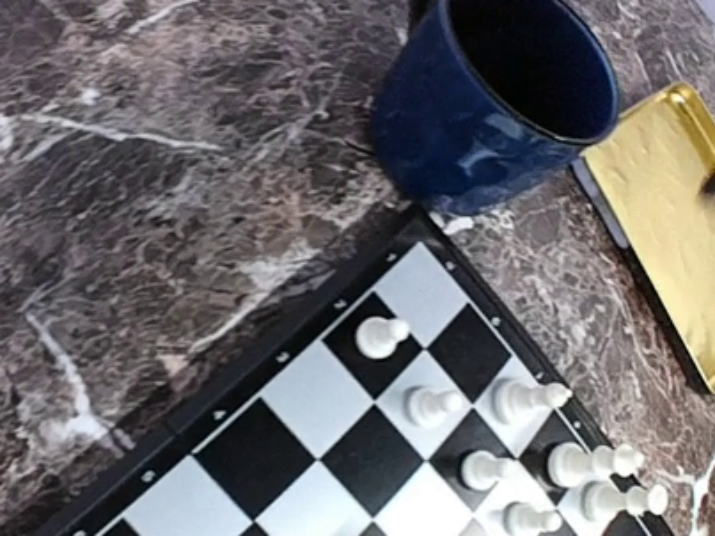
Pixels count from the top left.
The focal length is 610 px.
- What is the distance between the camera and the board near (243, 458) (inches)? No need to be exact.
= 8
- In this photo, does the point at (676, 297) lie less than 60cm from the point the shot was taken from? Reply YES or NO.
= YES
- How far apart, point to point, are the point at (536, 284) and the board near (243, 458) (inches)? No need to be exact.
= 7
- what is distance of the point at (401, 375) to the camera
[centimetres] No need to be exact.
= 24
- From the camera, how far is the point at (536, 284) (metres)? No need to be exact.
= 0.30
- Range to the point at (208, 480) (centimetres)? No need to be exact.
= 20
